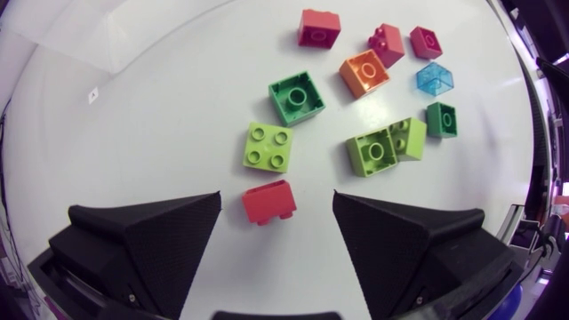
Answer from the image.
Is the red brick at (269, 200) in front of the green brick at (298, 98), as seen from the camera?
yes
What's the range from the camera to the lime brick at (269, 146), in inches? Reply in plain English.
The distance between the lens and the lime brick at (269, 146) is 5.5 in.
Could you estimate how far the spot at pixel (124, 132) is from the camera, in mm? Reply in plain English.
The spot at pixel (124, 132) is at a depth of 155 mm.
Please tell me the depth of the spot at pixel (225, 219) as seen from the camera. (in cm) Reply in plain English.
The spot at pixel (225, 219) appears at a camera distance of 15.2 cm.
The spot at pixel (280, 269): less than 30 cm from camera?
yes
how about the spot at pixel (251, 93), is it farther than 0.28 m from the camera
no
